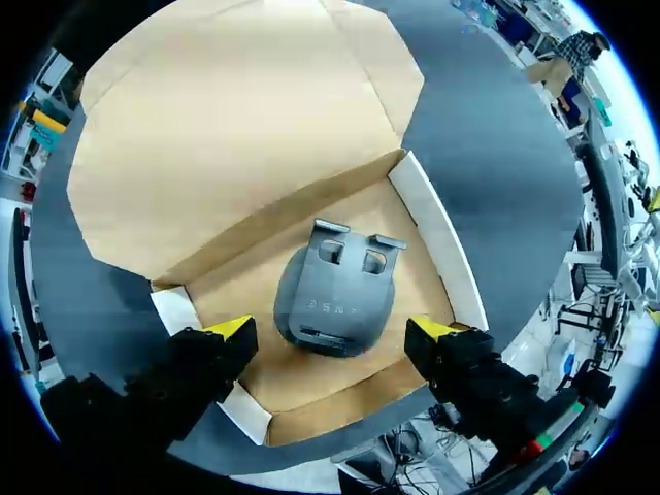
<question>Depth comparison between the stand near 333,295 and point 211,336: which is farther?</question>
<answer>stand near 333,295</answer>
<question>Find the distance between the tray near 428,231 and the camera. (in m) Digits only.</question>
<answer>0.144</answer>
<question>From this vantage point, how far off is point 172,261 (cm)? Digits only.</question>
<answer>10.3</answer>
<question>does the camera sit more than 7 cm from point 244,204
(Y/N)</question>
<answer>Y</answer>
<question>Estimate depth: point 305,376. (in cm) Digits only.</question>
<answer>14.4</answer>
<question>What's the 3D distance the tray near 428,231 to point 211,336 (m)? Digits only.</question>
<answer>0.144</answer>
